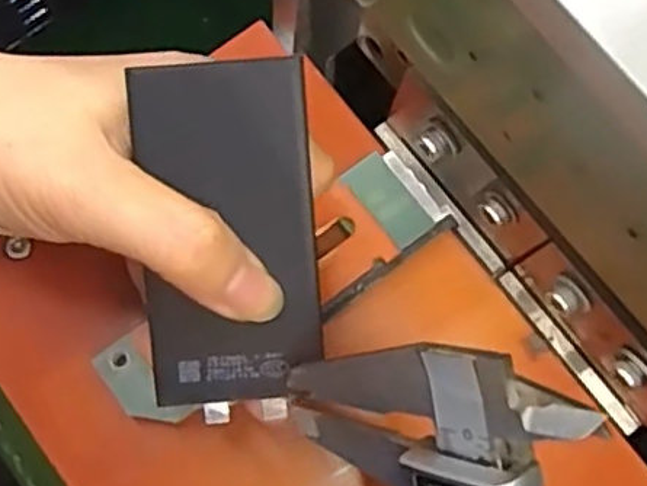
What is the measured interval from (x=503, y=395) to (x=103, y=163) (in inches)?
4.12

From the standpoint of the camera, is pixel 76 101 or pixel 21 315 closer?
pixel 76 101

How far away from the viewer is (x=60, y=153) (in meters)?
0.199

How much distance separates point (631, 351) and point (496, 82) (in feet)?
0.292

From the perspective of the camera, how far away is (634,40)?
0.466 feet

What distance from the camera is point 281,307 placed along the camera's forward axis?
8.49 inches

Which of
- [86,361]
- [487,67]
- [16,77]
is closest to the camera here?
[487,67]

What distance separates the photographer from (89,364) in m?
0.254

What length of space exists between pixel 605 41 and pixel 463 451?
87mm

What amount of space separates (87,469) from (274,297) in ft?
0.280

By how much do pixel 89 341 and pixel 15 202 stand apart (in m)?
0.068

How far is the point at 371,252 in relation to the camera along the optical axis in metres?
0.259

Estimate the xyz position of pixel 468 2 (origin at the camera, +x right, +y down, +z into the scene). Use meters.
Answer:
(0.031, -0.051, 0.180)

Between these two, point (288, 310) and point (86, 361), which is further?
point (86, 361)

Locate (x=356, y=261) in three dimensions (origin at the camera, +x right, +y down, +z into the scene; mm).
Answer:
(10, 5, 258)

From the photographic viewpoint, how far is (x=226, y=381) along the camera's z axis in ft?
0.724

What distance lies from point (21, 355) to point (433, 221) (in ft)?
0.435

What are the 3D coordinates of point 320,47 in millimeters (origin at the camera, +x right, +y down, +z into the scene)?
(-1, -65, 280)

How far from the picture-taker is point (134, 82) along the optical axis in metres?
0.207

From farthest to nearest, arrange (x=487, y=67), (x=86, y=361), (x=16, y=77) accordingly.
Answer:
(x=86, y=361)
(x=16, y=77)
(x=487, y=67)

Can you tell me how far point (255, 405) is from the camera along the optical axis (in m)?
0.224

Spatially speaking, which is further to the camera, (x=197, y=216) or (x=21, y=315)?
(x=21, y=315)

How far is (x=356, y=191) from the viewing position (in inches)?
10.45
